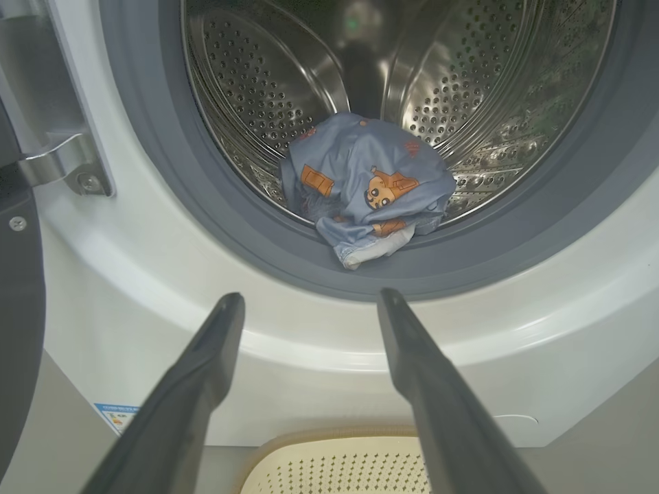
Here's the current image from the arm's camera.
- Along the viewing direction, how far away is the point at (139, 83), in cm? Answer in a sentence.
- It's 15.9 centimeters away.
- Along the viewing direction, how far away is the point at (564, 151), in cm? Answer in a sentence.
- It's 24.7 centimeters away.
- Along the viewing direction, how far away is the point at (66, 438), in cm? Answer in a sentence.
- It's 39.9 centimeters away.
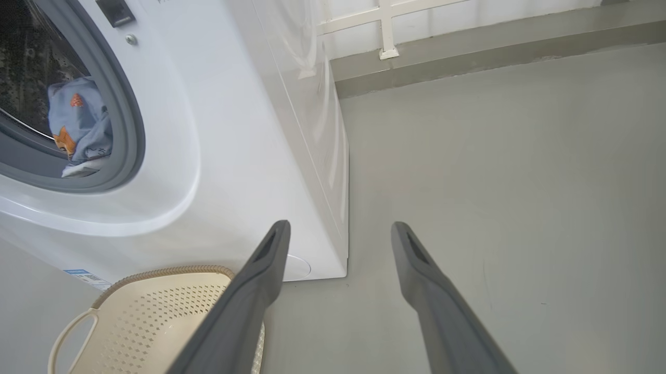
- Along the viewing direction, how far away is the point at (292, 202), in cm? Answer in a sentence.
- It's 29.0 centimeters away.
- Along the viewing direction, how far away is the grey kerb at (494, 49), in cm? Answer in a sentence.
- It's 76.6 centimeters away.
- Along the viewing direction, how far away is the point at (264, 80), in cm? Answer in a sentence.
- It's 20.1 centimeters away.
